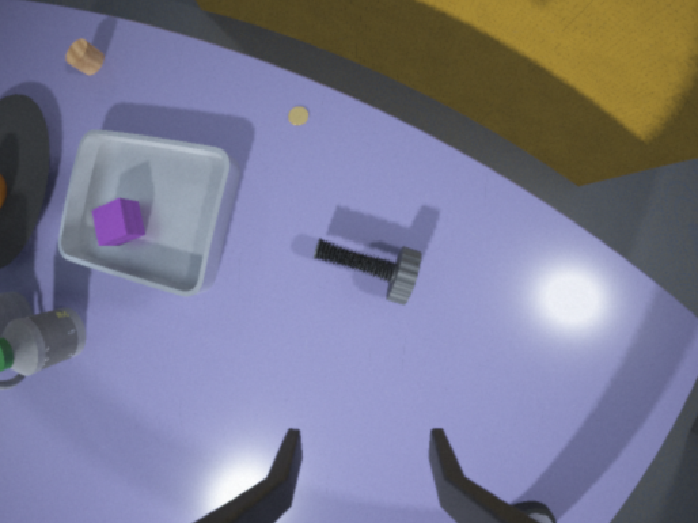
| measured depth of the coin at (298, 116) | 34.3 centimeters |
| the bottle at (38, 341) camera distance | 28.2 centimeters |
| camera range to the tray at (163, 204) | 34.8 centimeters |
| sensor-to-block at (118, 222) distance | 31.4 centimeters |
| measured depth of the point at (587, 511) | 35.4 centimeters |
